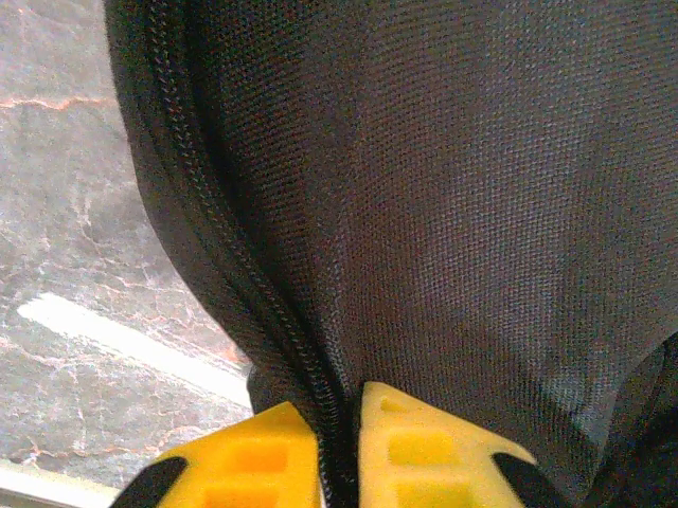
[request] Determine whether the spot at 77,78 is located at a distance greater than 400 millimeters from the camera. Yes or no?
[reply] No
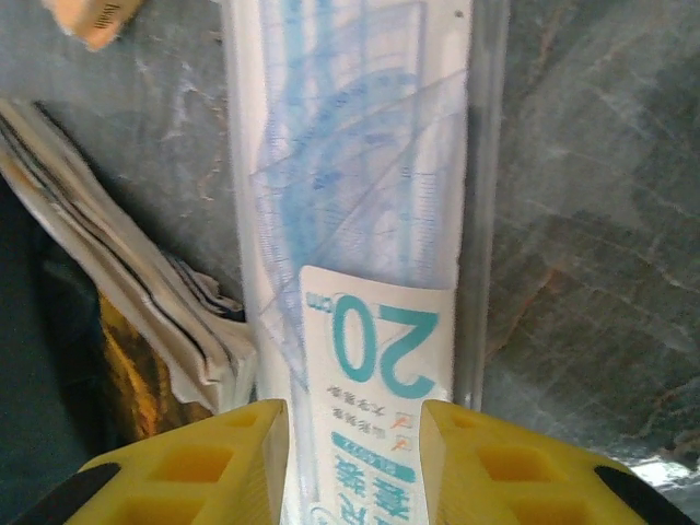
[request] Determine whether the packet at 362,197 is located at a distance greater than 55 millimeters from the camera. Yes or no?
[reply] Yes
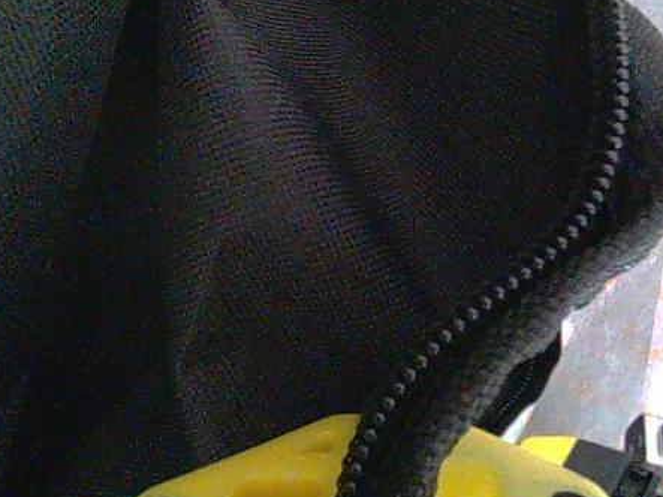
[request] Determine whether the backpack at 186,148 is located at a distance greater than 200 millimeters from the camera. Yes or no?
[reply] No
